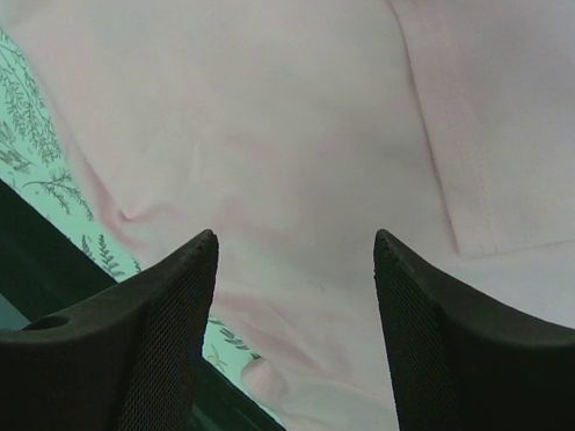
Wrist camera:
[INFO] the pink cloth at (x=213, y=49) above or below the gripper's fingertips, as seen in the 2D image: Above.
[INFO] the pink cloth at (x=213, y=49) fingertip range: 14 cm.
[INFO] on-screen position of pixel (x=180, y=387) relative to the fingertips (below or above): Below.
